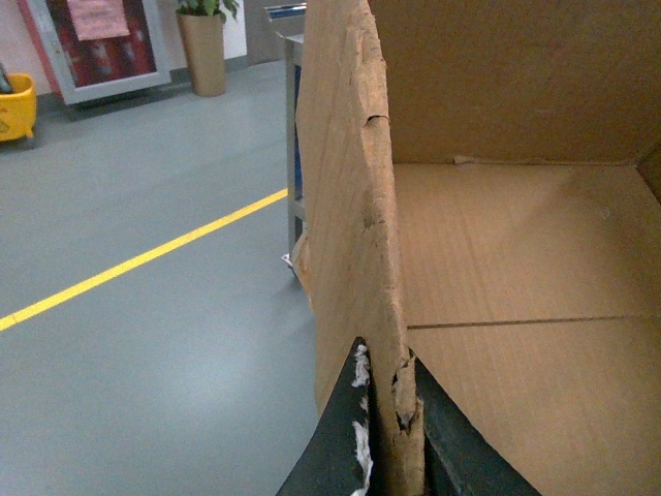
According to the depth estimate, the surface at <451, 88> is 28.7 centimeters from the camera.
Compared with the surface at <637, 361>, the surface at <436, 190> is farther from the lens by 6.1 centimeters.
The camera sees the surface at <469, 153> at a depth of 35.2 centimeters.
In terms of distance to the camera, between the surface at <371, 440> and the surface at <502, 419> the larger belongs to the surface at <502, 419>.
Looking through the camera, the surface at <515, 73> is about 27.8 centimeters away.
